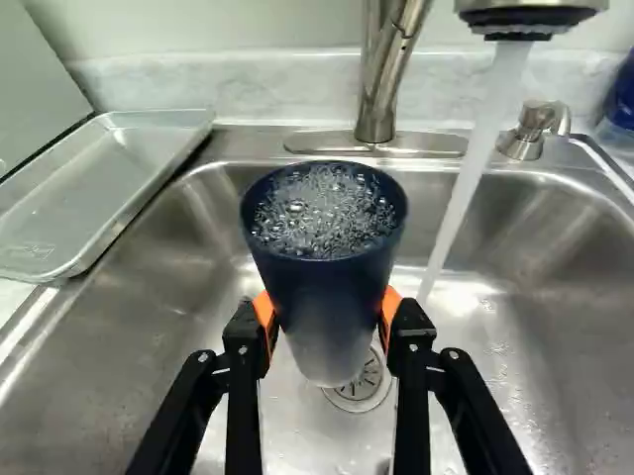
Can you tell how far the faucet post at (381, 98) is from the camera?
26.3 cm
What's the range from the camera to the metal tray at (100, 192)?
33.9 cm
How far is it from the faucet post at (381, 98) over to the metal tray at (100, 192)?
41.0 cm
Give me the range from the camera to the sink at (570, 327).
28.7 cm
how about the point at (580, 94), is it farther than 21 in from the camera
No
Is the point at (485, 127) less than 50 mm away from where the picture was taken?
No
